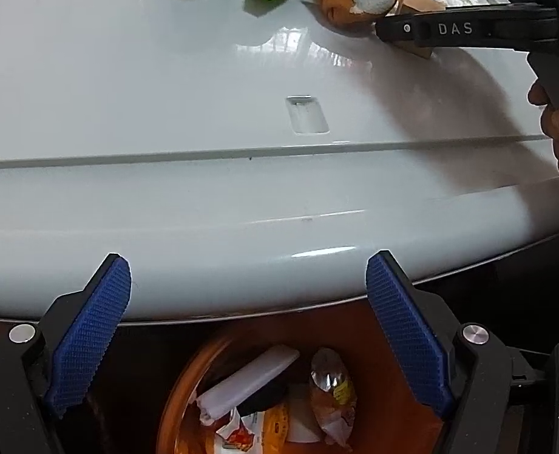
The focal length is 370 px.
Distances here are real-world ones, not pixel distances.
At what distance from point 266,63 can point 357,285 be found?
135 mm

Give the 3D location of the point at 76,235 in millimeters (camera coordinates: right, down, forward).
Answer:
(-83, 6, 138)

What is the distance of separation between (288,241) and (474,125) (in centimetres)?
15.9

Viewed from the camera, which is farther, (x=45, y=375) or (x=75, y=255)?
(x=75, y=255)

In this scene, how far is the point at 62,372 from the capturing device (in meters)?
0.067

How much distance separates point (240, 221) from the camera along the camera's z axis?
0.158m

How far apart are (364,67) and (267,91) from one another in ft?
0.241

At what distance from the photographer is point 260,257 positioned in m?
0.149

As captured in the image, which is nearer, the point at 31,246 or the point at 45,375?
the point at 45,375

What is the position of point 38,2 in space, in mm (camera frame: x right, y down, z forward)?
(-175, -156, 192)

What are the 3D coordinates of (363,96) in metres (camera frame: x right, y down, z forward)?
(0.051, -0.076, 0.207)

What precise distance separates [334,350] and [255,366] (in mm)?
84

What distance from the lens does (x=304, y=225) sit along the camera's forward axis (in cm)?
16.0

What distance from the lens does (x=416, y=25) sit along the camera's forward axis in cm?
18.5

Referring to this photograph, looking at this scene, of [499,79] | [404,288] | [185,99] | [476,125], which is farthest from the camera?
[499,79]

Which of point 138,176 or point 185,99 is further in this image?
point 185,99

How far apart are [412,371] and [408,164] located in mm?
133

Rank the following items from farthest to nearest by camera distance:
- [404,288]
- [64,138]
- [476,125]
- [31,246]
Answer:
[476,125] > [64,138] > [31,246] > [404,288]

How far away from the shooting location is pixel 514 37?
0.462ft

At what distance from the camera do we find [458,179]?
0.639 ft

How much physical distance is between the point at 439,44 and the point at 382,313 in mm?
158

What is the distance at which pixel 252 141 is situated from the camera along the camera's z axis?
17.7 cm

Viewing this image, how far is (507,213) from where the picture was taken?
19.1 centimetres
